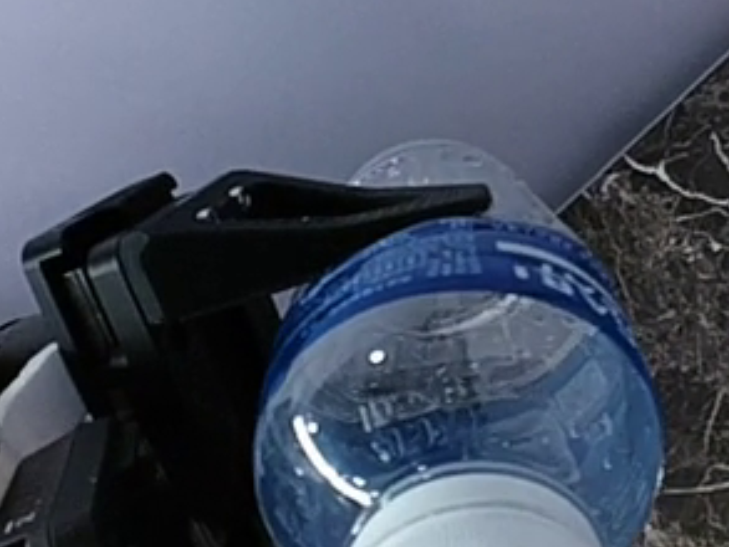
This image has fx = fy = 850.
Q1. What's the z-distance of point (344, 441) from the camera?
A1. 11.6 cm

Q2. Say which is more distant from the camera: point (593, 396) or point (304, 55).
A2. point (304, 55)

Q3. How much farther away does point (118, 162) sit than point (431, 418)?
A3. 44.5 cm

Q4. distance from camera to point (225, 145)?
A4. 57.1 cm

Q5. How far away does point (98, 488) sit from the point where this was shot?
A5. 13.2 cm

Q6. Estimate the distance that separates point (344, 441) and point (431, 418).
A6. 1.3 cm

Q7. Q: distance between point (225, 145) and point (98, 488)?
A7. 45.9 cm

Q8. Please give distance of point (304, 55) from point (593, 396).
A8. 47.6 cm

